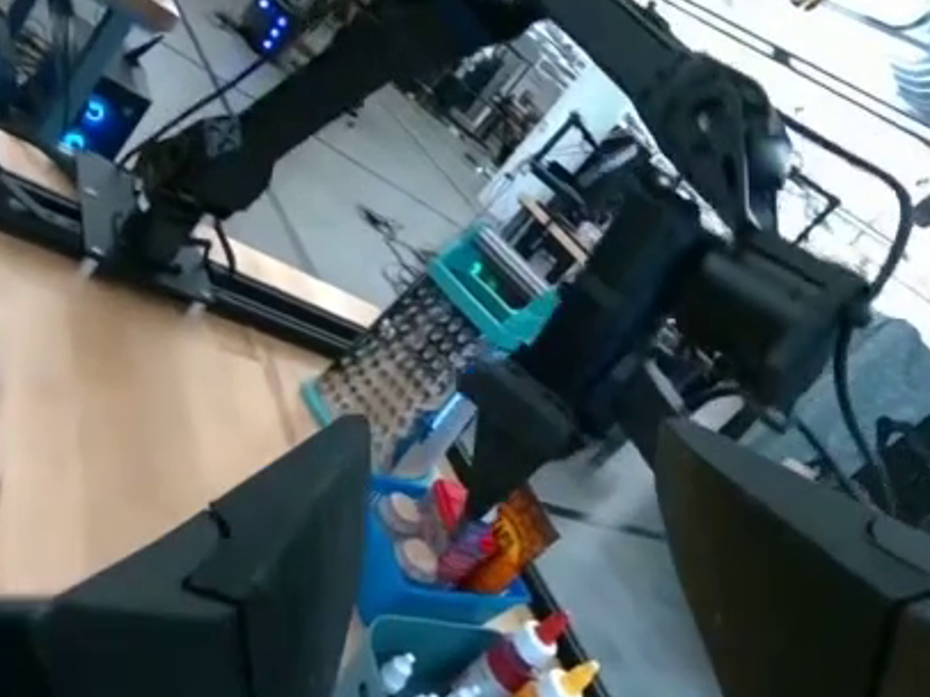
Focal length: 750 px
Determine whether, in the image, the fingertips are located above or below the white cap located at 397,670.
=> above
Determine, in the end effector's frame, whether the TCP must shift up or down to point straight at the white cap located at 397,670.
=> down
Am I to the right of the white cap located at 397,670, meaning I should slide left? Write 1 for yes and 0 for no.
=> 1
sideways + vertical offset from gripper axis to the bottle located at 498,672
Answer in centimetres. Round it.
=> right by 2 cm and down by 33 cm
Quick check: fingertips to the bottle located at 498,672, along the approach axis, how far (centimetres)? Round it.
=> 28 cm
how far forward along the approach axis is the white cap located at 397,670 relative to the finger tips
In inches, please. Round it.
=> 10 in
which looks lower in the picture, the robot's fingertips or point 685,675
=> point 685,675
